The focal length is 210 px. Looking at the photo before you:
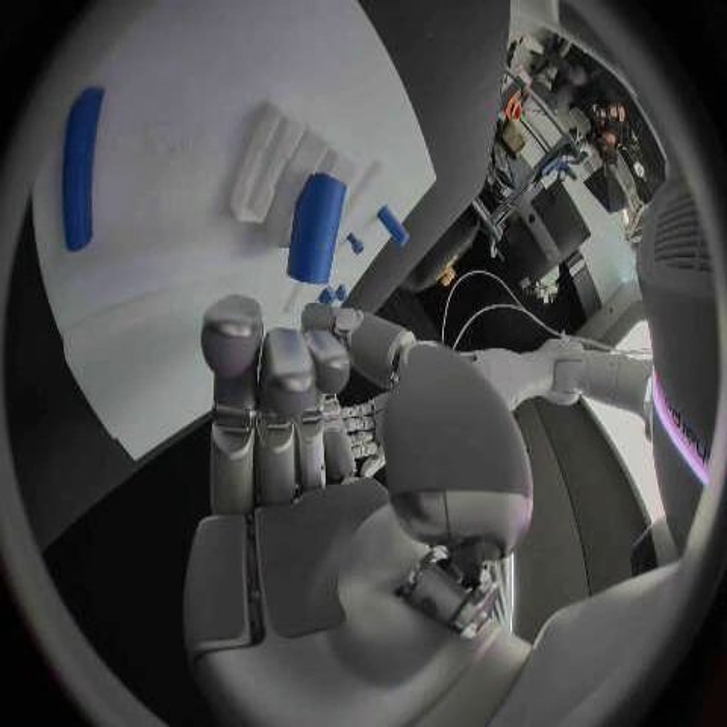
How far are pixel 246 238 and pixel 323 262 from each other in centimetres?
6.0

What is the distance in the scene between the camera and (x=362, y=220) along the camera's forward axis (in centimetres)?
20.9

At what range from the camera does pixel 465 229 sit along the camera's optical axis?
1114mm

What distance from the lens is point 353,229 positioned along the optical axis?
0.211 m

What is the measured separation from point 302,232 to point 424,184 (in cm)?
22.0

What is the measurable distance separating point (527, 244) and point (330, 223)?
121.9cm

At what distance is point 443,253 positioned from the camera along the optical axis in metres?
1.250

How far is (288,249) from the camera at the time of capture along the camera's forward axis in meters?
0.166

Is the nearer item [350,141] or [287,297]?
[350,141]

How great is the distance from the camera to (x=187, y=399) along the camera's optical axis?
0.197 m

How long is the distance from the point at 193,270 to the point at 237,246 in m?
0.034

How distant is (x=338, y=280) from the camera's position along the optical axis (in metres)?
0.295

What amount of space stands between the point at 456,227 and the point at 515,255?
1.323ft

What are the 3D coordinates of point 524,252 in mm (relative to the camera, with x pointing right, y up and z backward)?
(909, 489, -825)

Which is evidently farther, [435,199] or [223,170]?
[435,199]

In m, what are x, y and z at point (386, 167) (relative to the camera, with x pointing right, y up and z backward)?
(0.028, 0.154, -0.162)

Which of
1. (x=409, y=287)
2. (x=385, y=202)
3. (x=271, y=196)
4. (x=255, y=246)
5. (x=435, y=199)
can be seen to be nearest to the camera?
(x=271, y=196)

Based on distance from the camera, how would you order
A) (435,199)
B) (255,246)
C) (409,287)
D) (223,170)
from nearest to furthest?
(223,170)
(255,246)
(435,199)
(409,287)

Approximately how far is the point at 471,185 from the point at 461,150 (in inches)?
8.31

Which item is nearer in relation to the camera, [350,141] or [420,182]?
[350,141]

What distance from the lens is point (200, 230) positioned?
89 millimetres

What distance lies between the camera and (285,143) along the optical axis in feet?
0.269

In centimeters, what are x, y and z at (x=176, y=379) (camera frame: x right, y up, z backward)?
(-18.7, -1.3, -15.9)
